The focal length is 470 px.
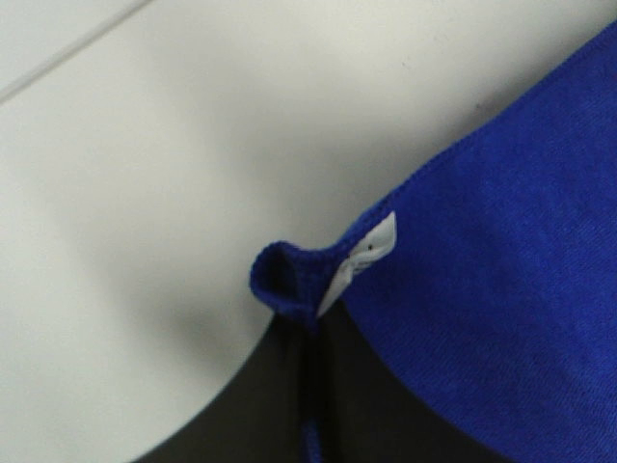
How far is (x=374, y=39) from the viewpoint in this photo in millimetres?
219

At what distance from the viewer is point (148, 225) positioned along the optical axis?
0.21 m

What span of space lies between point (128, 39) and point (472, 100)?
15.9 cm

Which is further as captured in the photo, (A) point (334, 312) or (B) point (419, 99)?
(B) point (419, 99)

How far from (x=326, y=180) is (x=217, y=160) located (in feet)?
0.16

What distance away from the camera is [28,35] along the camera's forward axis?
8.64 inches

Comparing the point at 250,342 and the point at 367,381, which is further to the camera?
the point at 250,342

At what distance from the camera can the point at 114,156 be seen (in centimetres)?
21.2

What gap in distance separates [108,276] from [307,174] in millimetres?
96

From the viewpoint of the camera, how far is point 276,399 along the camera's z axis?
0.246 ft

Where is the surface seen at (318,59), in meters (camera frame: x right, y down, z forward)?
(0.006, -0.069, 0.218)

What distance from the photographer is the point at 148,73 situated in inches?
8.55

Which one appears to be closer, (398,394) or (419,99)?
(398,394)

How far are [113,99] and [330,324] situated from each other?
0.539 ft

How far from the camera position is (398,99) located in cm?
21.5

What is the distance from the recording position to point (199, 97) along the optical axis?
21.6 centimetres

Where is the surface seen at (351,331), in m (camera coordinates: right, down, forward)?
(0.009, 0.025, 0.099)
